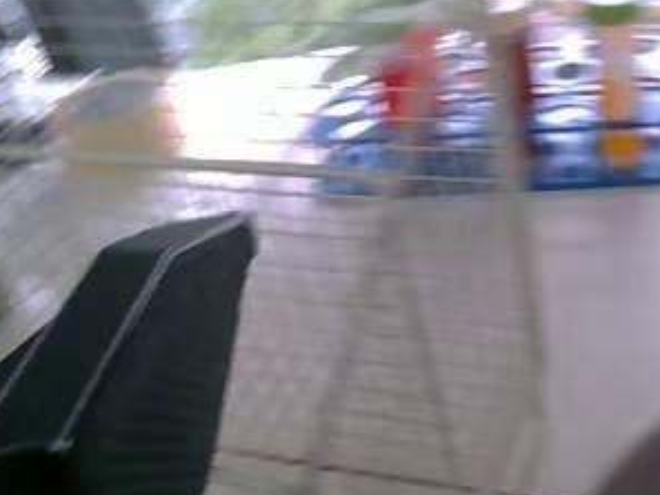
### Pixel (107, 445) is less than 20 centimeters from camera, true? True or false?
true

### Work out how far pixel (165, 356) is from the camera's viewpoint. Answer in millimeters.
77 millimeters

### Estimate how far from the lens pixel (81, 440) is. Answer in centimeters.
6.4 centimeters

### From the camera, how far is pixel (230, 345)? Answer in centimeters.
9.8 centimeters

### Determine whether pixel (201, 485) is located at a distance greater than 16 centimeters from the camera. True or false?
false

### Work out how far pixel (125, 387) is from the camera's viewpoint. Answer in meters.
0.070 meters

